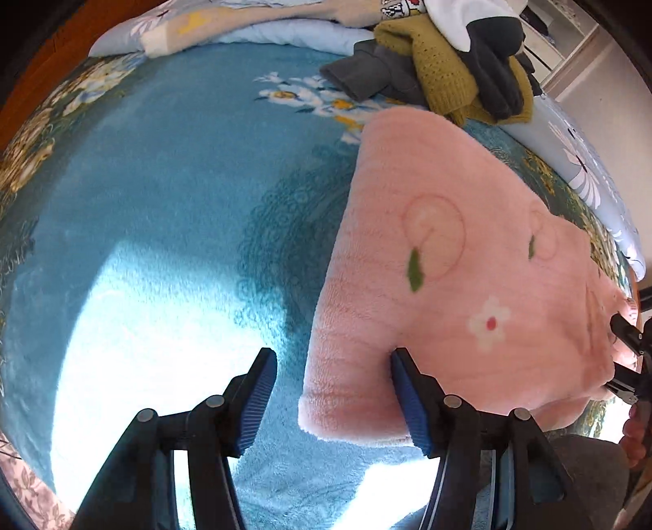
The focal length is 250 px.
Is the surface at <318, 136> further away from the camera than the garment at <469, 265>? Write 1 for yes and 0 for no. 1
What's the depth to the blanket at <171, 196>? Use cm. The estimated depth of the blanket at <171, 196> from the camera is 15.9 cm.
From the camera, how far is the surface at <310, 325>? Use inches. The surface at <310, 325> is at a depth of 6.0 in.
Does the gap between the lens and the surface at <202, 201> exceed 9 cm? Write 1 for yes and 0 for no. 1
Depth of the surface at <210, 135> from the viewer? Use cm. From the viewpoint of this photo, the surface at <210, 135> is 18.3 cm away.
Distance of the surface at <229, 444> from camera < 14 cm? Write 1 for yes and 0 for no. 1
